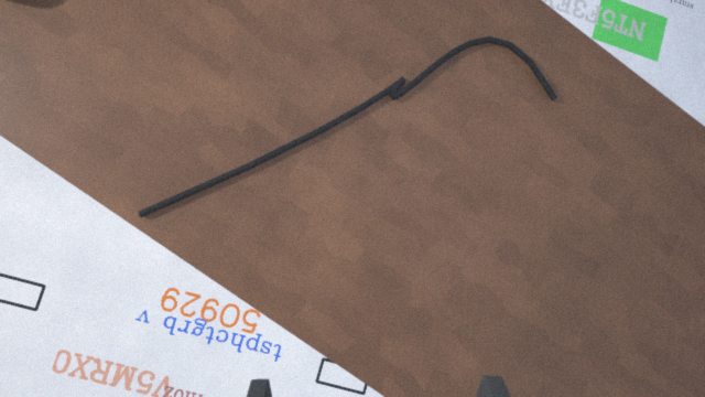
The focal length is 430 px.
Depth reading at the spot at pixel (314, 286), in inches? 11.4
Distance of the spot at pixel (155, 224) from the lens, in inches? 11.0
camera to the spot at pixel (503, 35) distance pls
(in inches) 12.4
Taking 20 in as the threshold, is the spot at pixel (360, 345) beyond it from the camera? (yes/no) No
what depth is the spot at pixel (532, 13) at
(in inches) 12.6
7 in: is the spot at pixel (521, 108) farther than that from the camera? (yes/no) Yes
